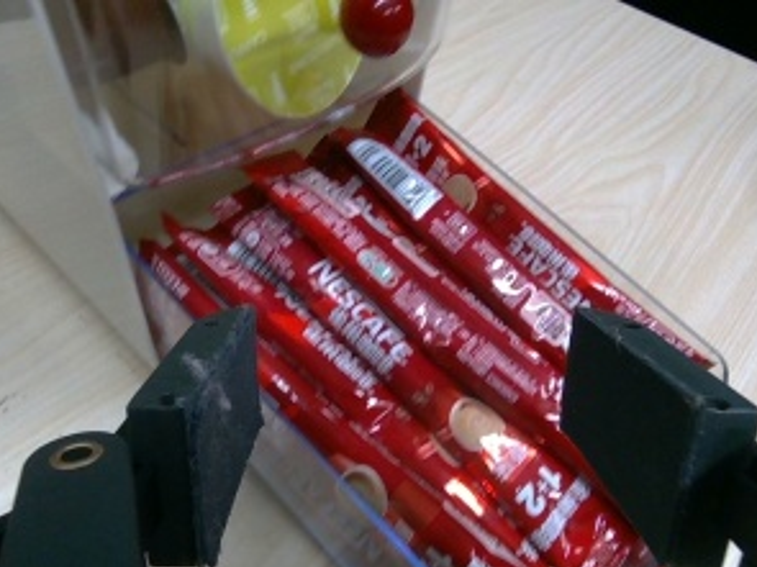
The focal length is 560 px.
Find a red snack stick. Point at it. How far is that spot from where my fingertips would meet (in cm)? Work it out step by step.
Where the fingertips would meet: at (412, 345), depth ≈ 11.4 cm
Red snack stick: at (506, 286), depth ≈ 17.9 cm
Ahead = object depth - fingertip depth = 17.9 - 11.4 = 6.5 cm
Right of the fingertips ≈ 3.6 cm
Down from the fingertips ≈ -1.5 cm
Distance = sqrt(ahead^2 + right^2 + down^2) = sqrt(6.5^2 + 3.6^2 + (-1.5)^2) = 7.6 cm
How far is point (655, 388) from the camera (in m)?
0.076
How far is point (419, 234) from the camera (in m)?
0.186
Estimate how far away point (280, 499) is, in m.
0.179
